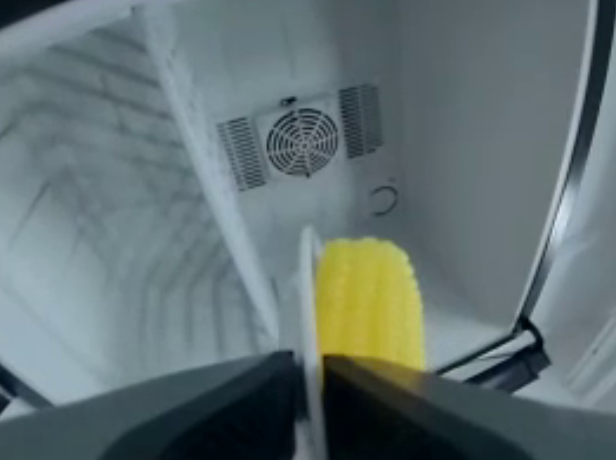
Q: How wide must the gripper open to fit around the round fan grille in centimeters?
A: About 8.1cm.
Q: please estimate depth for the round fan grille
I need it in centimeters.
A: It's 38.2cm away.
